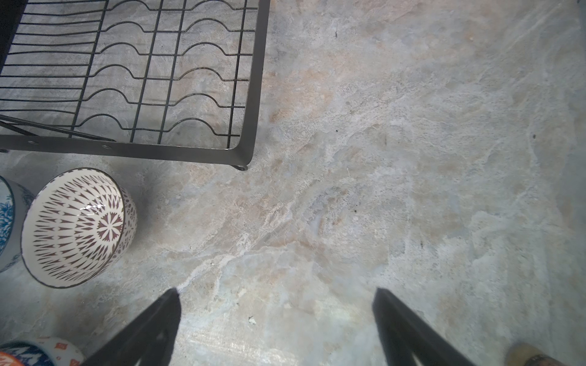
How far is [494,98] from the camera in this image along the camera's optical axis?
0.831 ft

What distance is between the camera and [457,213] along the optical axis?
23.3cm

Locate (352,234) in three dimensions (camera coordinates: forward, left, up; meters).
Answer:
(0.239, -0.087, -0.057)

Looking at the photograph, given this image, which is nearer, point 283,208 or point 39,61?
point 283,208

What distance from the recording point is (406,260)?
0.748ft

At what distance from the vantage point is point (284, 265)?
0.786 ft

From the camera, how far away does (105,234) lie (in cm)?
25.3

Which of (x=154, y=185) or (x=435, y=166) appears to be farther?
(x=154, y=185)

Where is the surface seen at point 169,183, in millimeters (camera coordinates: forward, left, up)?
(271, 142, 0)

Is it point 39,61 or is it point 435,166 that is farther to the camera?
point 39,61

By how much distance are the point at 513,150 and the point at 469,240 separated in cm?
11.5

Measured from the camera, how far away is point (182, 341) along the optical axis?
0.23 m

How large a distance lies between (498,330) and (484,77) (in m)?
0.27

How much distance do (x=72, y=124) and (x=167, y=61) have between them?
0.16m

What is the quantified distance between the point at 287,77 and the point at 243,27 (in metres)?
0.09

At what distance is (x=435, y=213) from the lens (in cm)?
23.5

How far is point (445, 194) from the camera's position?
237mm

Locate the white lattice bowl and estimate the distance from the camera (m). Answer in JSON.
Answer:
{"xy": [75, 227], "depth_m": 0.248}
